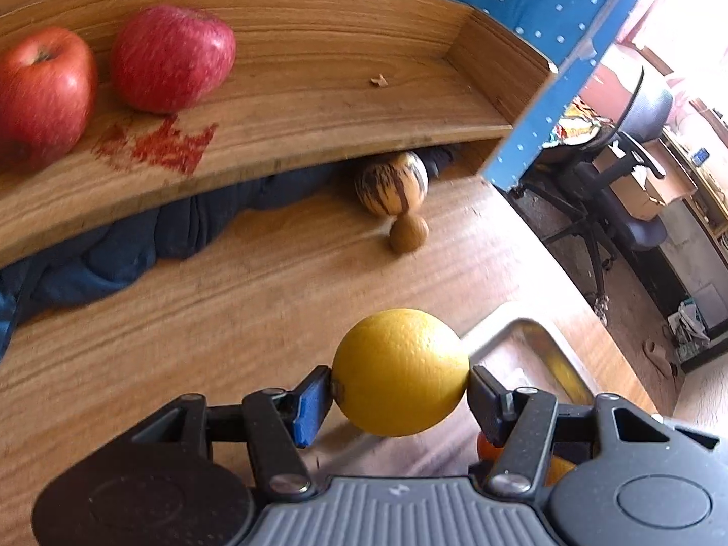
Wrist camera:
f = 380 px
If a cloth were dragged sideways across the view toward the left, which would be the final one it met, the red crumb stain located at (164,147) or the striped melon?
The red crumb stain

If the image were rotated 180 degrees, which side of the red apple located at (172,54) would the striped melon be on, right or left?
Left

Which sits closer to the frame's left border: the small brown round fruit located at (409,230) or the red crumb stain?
The red crumb stain

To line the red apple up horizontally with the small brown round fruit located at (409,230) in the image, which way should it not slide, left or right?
Left

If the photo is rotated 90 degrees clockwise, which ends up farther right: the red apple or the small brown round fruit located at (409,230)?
The red apple

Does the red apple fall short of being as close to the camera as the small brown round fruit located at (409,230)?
No

